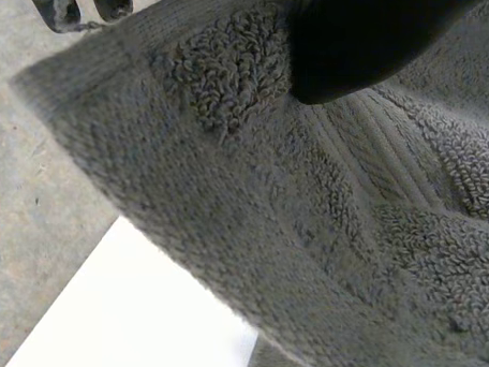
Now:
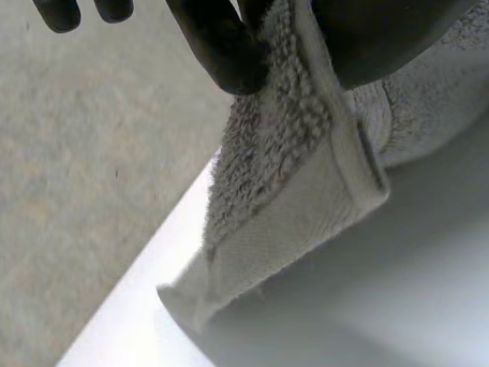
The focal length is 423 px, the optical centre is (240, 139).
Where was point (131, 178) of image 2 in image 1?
[54, 206]
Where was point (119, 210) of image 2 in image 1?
[39, 243]
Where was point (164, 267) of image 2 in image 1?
[87, 311]
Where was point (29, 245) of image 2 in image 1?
out of view
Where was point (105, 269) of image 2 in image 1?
[22, 310]
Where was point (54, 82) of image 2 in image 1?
out of view
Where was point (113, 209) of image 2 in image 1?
[32, 242]
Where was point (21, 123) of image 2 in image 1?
out of view
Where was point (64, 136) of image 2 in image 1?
out of view
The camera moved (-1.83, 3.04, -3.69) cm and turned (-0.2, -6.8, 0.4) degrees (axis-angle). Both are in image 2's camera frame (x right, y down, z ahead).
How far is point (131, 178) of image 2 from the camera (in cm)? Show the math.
Same point in image 1: (54, 206)
Lens distortion: small
With the camera's turn undone = (54, 206) rotated by (0.2, 6.8, -0.4) degrees = (112, 203)
Disparity in y = 203 - 178 = 25 px
Pixels from centre = 203 - 139 = 64 px
Depth = (focal length · move down - pixels from centre · move ahead) / disparity = (423 · 3.04 - 64 · (-3.69)) / 25 = (1285.92 - (-236.16)) / 25 = 1522.08 / 25 = 60.9 cm
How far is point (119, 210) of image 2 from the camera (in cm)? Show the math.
Same point in image 1: (39, 243)
Lens distortion: small
With the camera's turn undone = (39, 243) rotated by (0.2, 6.8, -0.4) degrees = (98, 238)
Disparity in y = 238 - 210 = 28 px
Pixels from centre = 238 - 139 = 99 px
Depth = (focal length · move down - pixels from centre · move ahead) / disparity = (423 · 3.04 - 99 · (-3.69)) / 28 = (1285.92 - (-365.31)) / 28 = 1651.23 / 28 = 59.0 cm
